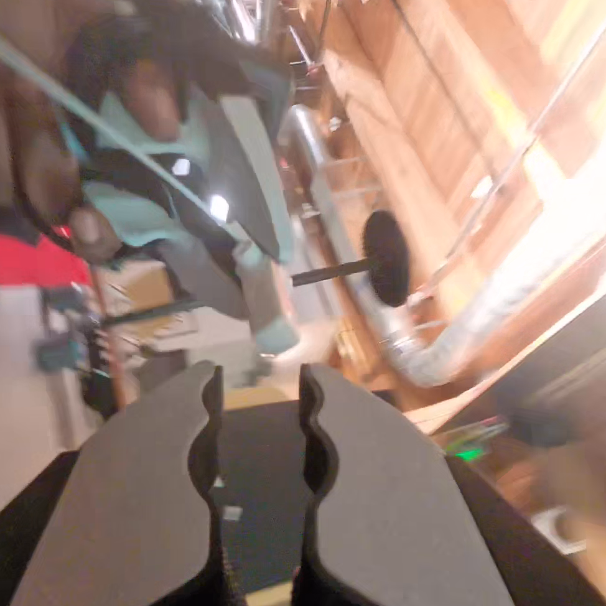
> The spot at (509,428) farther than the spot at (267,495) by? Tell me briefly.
My estimate is 2.38 m.
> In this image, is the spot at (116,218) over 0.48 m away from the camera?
nope
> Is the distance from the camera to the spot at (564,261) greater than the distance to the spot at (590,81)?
nope
